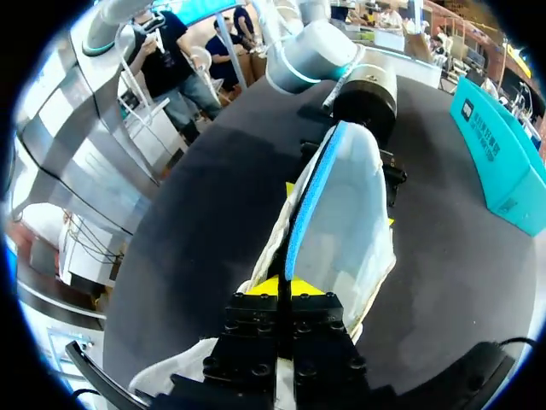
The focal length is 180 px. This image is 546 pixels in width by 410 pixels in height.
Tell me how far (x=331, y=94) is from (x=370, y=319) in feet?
1.01

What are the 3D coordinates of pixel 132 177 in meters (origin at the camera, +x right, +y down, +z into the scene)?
(-0.526, -0.113, 0.445)

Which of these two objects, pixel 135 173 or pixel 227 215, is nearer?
pixel 227 215

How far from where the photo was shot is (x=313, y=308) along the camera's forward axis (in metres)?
0.08

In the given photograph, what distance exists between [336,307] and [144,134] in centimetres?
114.0

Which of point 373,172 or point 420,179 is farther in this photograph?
point 420,179

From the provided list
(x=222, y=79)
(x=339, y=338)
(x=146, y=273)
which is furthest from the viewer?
(x=222, y=79)

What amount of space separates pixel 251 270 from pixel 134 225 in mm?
598

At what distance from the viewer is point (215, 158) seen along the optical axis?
314 mm

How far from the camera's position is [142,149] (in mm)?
744

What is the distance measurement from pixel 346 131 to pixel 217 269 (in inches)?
8.19

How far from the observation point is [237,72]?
108.4 cm

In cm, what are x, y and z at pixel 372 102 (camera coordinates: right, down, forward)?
(8.2, -10.2, 13.3)

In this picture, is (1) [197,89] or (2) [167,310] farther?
(1) [197,89]

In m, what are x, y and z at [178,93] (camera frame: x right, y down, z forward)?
(-0.716, -0.782, 0.859)

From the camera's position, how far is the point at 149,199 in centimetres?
52.6

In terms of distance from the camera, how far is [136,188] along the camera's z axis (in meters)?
0.46

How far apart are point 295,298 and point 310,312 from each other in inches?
0.50

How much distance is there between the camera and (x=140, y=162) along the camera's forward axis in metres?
0.50

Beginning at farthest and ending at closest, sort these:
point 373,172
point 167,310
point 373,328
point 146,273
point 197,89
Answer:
1. point 197,89
2. point 146,273
3. point 167,310
4. point 373,328
5. point 373,172

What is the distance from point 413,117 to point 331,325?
17.95 inches

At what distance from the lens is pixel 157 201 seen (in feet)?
0.96

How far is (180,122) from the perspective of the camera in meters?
1.03
